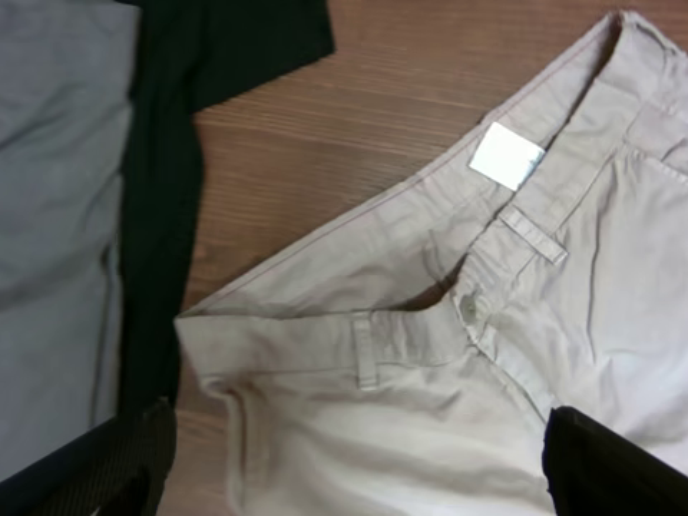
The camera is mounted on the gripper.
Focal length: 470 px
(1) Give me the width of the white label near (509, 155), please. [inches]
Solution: The white label near (509, 155): about 1.7 inches.
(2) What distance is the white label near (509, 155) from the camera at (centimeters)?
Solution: The depth is 34.5 centimeters.
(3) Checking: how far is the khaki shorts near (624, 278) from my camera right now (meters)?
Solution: 0.347 meters, roughly.
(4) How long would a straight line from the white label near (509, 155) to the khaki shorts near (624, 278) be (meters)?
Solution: ~0.126 meters
